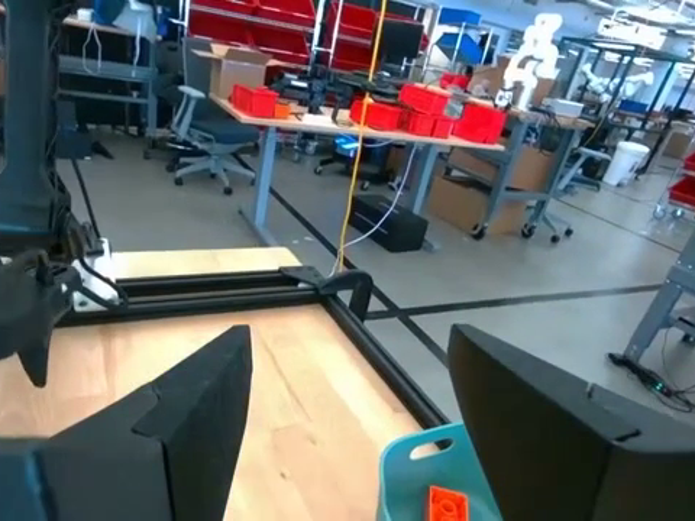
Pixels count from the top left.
- nearer the camera, point (633, 262) or point (210, 73): Point (210, 73).
- Euclidean distance point (210, 73) to point (152, 319): 8.4 ft.
- point (640, 280) z distance from camera: 11.8 ft.
- depth of point (546, 326): 8.6 ft.
- point (503, 164) distance from viewpoint: 11.3 ft.
- foreground pick, point (128, 55) vs point (152, 319): Point (152, 319).
- distance from point (640, 280) to point (546, 326): 4.7 ft.
- dist point (503, 164) to point (128, 55): 9.9 ft.
